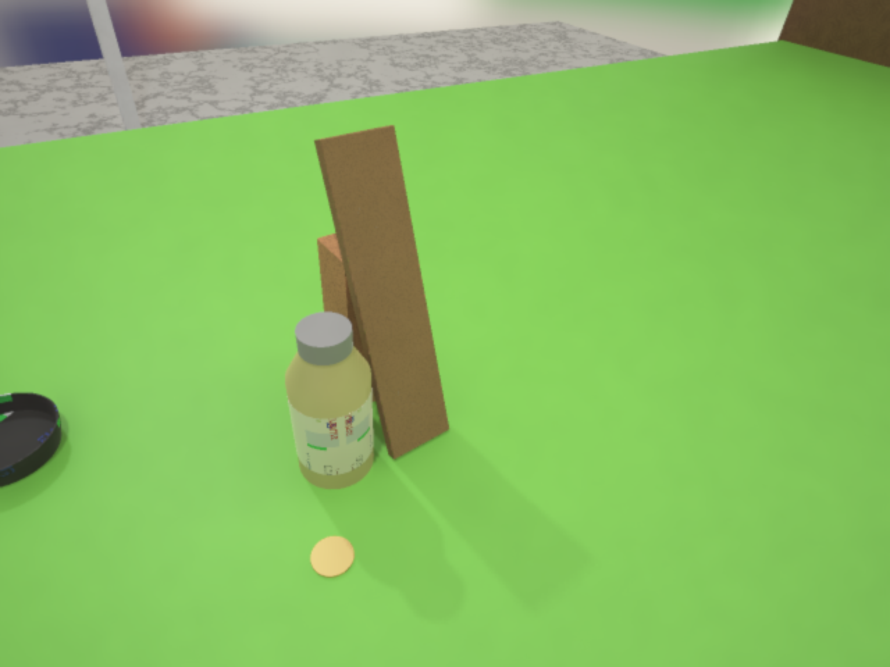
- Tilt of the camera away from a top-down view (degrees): 50
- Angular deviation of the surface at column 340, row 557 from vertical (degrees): 90
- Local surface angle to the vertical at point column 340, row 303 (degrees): 0
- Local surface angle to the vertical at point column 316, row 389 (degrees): 27
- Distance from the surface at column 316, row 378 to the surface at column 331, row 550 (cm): 10.1
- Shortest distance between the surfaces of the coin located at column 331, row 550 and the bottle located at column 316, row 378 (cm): 3.3
